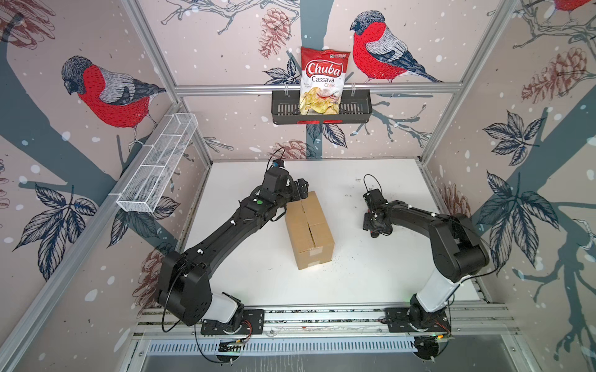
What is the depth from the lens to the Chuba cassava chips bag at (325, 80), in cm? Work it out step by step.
Actual size ≈ 23.5 cm
Edge pixels: (325, 48), (325, 113)
Size in the image = 113 - 48 = 65 px
Focal length ≈ 230 px
Distance from the camera = focal length · actual size / size in the image = 230 · 23.5 / 65 = 83.2 cm
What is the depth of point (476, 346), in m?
0.699
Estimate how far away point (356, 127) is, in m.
1.153
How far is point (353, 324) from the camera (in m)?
0.746
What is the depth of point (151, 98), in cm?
84.7
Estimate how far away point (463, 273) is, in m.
0.480
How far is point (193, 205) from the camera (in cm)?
111.1
